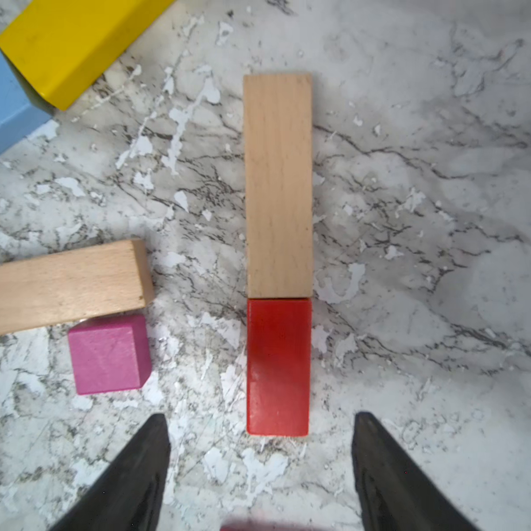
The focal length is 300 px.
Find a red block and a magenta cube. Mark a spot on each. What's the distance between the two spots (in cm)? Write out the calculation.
Red block: pixel (278, 317), depth: about 13.4 cm
Magenta cube: pixel (110, 349), depth: about 13.5 cm
Gap in the image plane: about 7.7 cm
Depth gap = 13.5 - 13.4 = 0.1 cm
Straight-line distance = sqrt(gap in the image plane^2 + depth gap^2) = sqrt(7.7^2 + 0.1^2) = 7.7 cm
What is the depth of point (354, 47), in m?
0.138
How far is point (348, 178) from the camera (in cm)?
14.3
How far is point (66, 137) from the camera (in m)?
0.141
